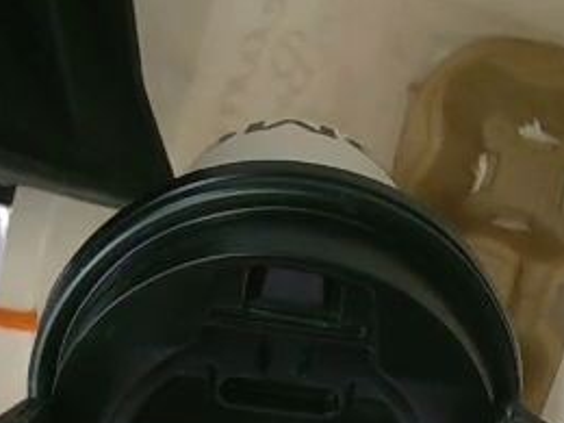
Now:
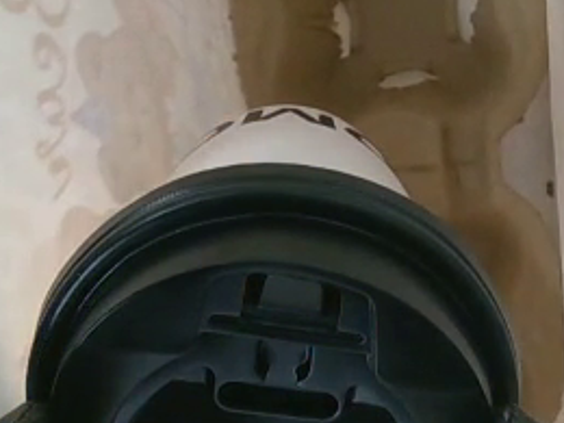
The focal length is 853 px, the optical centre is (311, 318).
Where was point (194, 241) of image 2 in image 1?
moved
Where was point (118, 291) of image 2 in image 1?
moved
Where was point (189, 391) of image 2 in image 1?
moved
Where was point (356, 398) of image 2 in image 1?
moved
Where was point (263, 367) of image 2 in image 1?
moved
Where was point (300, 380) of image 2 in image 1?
moved
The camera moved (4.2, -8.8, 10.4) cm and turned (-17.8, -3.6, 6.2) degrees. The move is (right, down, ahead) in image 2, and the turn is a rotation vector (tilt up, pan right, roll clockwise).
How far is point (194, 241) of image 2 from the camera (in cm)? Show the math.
Same point in image 1: it moved, so can't triangulate
Depth by eye ≈ 13.0 cm
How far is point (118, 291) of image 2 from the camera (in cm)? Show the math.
Same point in image 1: it moved, so can't triangulate
Depth by eye ≈ 13.0 cm
